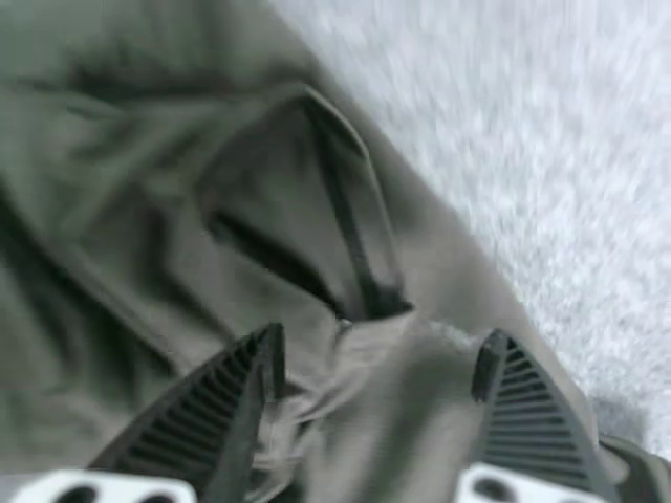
(1) Distance from camera to the grey table covering @ (545,137): does it exceed 500 millimetres? Write 1 for yes and 0 for no.
Solution: 0
(2) Guess how far point (461,33) is from the lens. Roughly is fine.
Solution: Roughly 196 millimetres.
(3) Compared with point (264,380), is point (82,114) closer to the camera? Write 1 for yes and 0 for no.
Solution: 0
(4) Is point (152,234) farther from the camera than point (635,125), or is it the other way around?
Solution: Point (635,125).
(5) Can you tell me whether point (469,64) or point (251,280) is closer to the camera?
Solution: Point (251,280).
